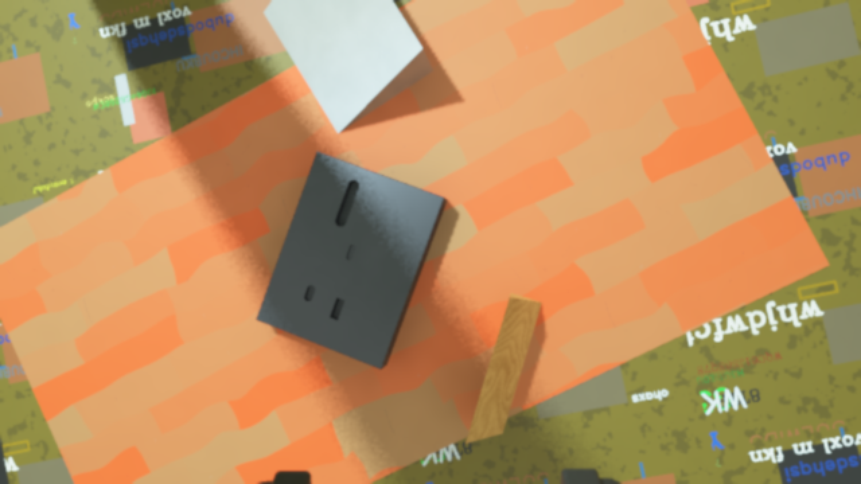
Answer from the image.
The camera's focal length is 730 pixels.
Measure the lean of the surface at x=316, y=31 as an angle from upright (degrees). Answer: 55°
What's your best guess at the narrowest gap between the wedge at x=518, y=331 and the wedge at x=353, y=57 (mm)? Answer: 163 millimeters
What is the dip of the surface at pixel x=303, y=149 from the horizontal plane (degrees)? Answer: 0°
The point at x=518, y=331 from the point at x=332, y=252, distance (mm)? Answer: 138 millimeters
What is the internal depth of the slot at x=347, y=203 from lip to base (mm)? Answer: 10 millimeters
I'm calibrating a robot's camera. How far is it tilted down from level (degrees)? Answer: 83°
